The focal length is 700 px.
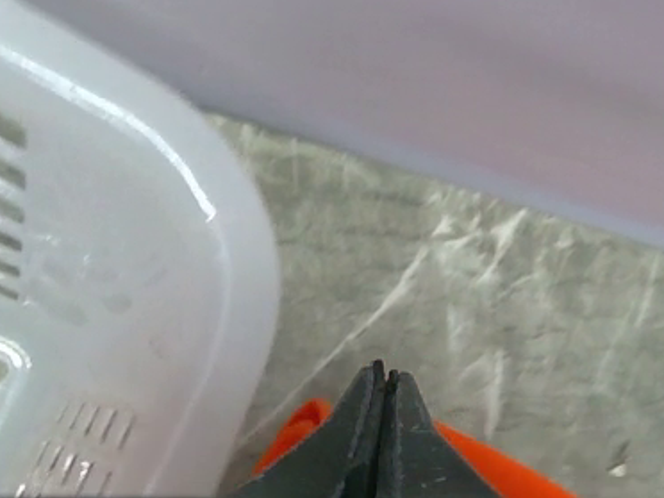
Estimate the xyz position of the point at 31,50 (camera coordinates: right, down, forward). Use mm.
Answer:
(-48, -31, 121)

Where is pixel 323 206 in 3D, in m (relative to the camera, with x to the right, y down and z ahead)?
(-0.002, -0.014, 0.242)

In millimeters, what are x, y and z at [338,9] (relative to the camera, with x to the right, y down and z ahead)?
(2, -65, 197)

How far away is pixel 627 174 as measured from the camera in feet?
0.815

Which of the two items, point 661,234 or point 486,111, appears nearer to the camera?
point 486,111

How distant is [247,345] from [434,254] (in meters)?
0.141

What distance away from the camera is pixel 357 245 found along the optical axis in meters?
0.242

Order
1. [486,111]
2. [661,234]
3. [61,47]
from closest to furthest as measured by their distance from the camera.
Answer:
1. [61,47]
2. [486,111]
3. [661,234]

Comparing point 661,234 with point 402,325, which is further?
point 661,234

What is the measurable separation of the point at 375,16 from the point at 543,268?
0.119 m

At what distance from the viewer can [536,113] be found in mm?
224

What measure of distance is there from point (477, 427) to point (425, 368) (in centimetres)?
2.8

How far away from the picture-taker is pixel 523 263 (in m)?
0.261

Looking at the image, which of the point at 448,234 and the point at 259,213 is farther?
the point at 448,234

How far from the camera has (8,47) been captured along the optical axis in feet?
0.394

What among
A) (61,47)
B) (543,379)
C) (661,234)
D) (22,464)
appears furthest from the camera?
(661,234)

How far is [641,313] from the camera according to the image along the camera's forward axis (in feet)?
0.893

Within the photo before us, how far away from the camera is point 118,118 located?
4.82 inches

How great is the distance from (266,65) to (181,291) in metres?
0.117

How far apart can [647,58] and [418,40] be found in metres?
0.064

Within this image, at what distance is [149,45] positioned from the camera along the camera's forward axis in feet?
0.750

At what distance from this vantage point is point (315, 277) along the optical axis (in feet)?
0.770

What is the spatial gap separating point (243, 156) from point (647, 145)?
0.135 metres
